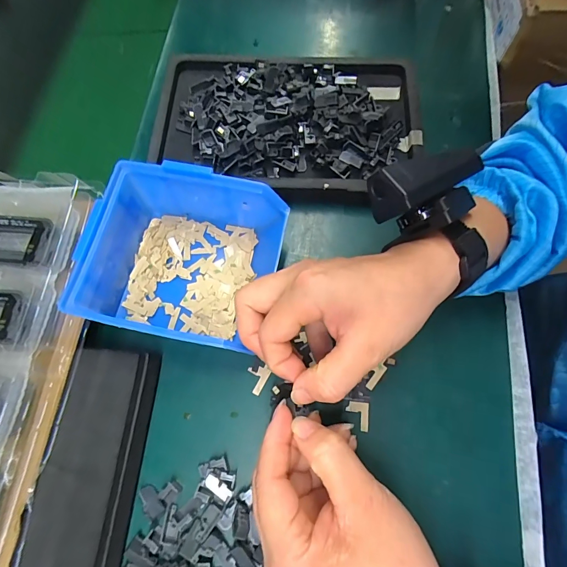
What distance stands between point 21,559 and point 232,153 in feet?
1.063

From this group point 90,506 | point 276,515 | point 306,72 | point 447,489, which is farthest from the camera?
point 306,72

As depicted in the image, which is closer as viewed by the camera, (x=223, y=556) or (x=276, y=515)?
(x=276, y=515)

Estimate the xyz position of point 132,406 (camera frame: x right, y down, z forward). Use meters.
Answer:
(-0.104, 0.085, 0.242)

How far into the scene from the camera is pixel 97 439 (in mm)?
231

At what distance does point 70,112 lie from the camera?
0.469 m

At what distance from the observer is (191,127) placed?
0.328 m

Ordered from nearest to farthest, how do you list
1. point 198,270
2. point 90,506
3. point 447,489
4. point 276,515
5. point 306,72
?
point 276,515
point 90,506
point 447,489
point 198,270
point 306,72

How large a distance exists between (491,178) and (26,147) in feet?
1.986

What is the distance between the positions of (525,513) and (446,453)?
6.2 cm

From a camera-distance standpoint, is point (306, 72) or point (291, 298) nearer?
point (291, 298)

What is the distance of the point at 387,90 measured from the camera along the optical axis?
0.352 metres

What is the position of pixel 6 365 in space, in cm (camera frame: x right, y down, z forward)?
(-17.9, 5.3, 22.7)

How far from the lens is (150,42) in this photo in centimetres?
39.4

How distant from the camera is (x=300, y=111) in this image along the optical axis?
33.1 cm

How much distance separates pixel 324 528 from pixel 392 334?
0.100m

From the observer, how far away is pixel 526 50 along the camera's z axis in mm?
339

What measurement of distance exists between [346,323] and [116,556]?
21.0cm

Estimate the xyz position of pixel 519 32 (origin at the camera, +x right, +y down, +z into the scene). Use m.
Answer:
(0.219, -0.233, 0.325)

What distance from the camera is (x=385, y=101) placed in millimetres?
351

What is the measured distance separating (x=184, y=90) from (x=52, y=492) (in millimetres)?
348

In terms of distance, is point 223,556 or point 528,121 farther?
point 528,121

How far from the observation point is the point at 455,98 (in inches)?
14.09
